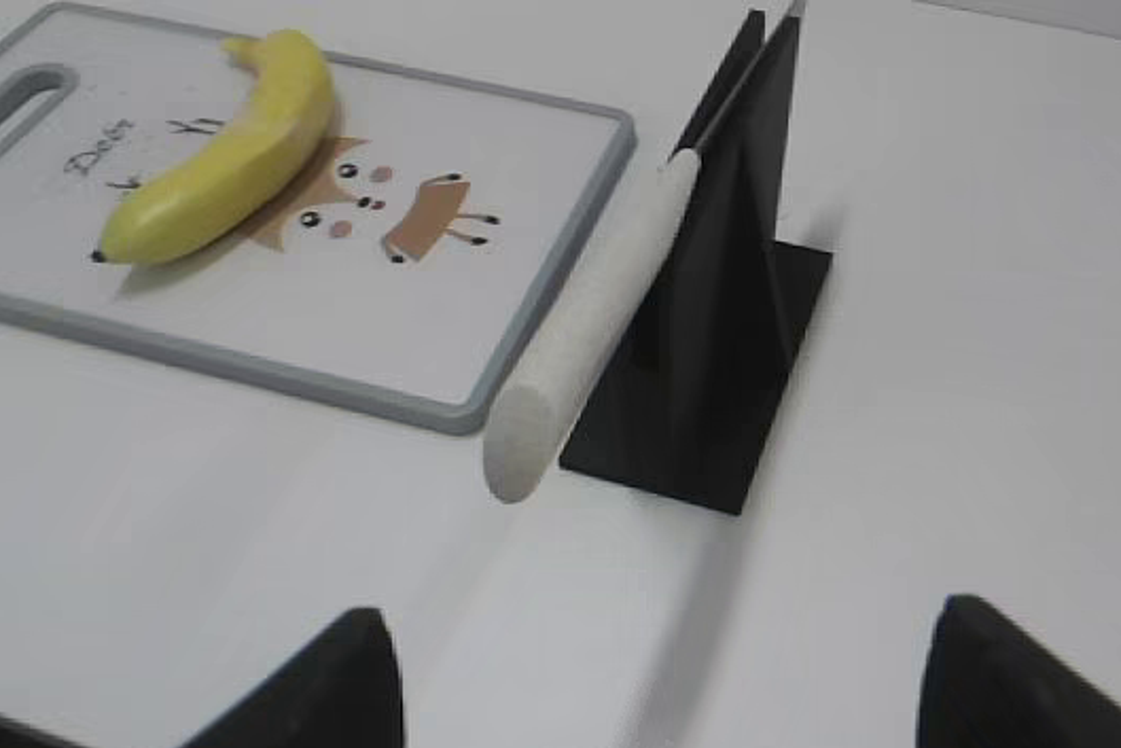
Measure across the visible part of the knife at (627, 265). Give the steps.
True size ~ 1.9 cm
Endpoints: (596, 248), (653, 280)
Size in pixels = sqrt((653 - 596)**2 + (280 - 248)**2) = 65 px
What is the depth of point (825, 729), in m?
0.363
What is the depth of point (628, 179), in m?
0.536
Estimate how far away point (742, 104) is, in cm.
36.8
